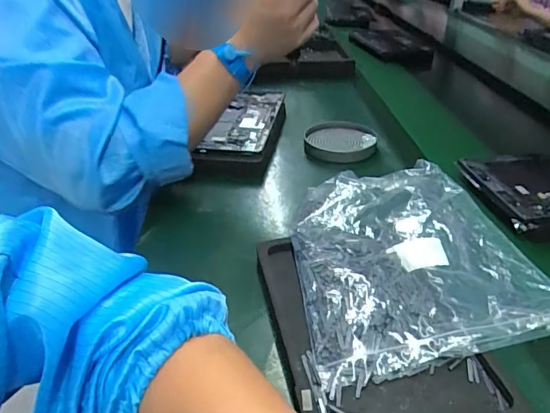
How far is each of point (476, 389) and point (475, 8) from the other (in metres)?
2.437

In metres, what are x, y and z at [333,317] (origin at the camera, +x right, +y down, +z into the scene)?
(0.049, 0.093, 0.376)

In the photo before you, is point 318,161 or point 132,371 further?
point 318,161

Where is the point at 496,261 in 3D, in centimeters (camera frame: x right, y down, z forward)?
(21.8, 5.4, 42.6)

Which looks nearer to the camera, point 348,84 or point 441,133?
point 348,84

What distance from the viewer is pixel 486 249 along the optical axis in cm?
43.6

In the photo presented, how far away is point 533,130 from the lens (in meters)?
1.120

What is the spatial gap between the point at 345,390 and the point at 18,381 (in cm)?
20.5

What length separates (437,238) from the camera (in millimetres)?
453

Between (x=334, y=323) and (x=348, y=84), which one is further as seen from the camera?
(x=348, y=84)

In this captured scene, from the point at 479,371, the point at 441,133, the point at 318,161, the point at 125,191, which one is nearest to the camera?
the point at 479,371

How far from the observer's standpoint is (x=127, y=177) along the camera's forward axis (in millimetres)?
520

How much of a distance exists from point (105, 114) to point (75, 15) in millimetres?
109

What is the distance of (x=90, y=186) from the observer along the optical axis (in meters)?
0.520

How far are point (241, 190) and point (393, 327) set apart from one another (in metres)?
0.318

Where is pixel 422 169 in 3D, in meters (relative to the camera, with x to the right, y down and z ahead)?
(0.195, -0.049, 0.581)

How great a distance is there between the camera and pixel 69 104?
0.503 meters

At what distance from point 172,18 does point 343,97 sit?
352mm

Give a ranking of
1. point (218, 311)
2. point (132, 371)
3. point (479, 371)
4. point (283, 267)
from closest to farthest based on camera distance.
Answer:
point (132, 371)
point (218, 311)
point (479, 371)
point (283, 267)

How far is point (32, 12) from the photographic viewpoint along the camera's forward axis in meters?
0.499

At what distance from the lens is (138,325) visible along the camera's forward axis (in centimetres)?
24.8

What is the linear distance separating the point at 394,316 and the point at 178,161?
0.988ft

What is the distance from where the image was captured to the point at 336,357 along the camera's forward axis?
345 mm
